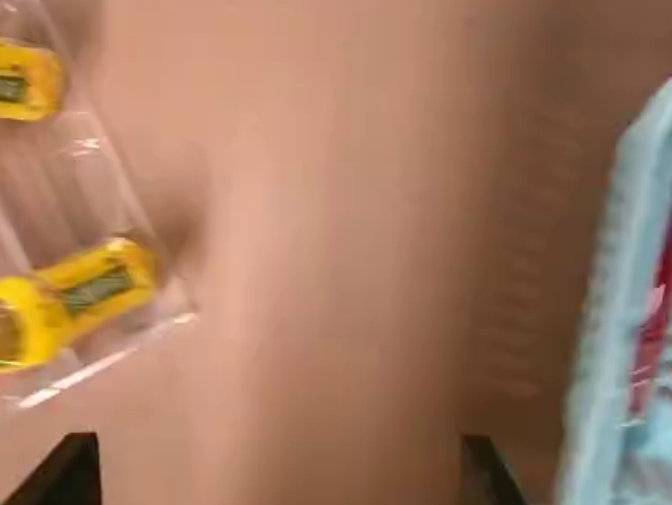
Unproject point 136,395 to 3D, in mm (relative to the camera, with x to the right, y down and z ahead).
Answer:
(-190, 136, 575)

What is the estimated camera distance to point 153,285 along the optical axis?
1.715 feet

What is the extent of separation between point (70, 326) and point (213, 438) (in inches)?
8.49

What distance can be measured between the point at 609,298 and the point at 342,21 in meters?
0.29

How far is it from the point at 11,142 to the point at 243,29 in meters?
0.24

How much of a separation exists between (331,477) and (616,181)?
13.69 inches

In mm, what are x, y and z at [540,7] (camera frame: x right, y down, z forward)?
(148, -178, 444)

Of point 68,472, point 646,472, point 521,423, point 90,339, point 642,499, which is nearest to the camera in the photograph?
point 68,472

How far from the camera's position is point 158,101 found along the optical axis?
1.677ft

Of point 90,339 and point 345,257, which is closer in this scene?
point 345,257

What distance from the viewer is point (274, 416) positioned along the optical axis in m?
0.55

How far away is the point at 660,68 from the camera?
43.8cm

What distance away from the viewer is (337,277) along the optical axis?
51.5 centimetres

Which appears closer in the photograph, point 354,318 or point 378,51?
point 378,51

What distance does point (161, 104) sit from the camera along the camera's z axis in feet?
1.68

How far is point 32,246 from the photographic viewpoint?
22.10 inches

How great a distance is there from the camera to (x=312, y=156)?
497mm

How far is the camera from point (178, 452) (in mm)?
580

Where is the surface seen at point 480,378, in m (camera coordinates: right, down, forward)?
(0.120, 0.104, 0.511)

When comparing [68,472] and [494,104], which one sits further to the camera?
[494,104]

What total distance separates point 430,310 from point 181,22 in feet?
1.02

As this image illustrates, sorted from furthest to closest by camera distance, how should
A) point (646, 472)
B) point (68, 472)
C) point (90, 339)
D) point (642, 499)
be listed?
point (90, 339), point (646, 472), point (642, 499), point (68, 472)

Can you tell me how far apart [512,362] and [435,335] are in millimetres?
65
